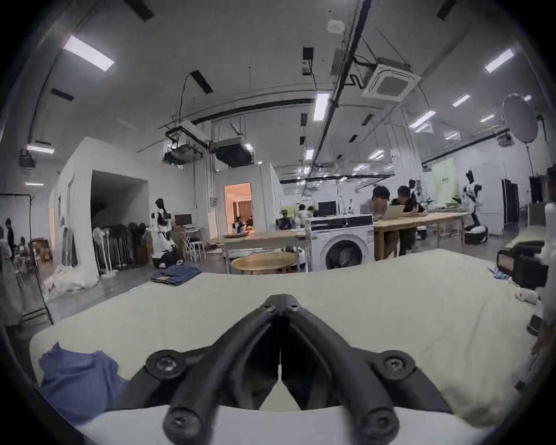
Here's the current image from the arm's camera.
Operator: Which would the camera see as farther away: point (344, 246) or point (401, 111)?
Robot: point (401, 111)
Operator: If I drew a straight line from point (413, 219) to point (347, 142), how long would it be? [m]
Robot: 8.07
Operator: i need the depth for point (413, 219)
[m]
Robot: 1.45
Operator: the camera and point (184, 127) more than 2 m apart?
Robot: Yes
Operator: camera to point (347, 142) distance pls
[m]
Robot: 7.85
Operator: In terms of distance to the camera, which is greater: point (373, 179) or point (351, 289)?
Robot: point (373, 179)
